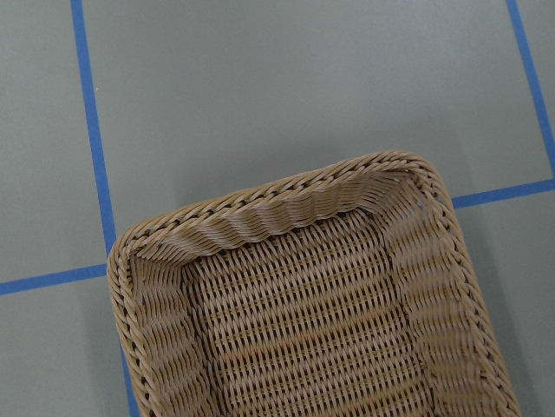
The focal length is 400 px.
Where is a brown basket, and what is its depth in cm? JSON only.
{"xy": [316, 293], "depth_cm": 33.3}
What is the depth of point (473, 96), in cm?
37.1
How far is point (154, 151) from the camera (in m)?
0.359
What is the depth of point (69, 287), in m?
0.343
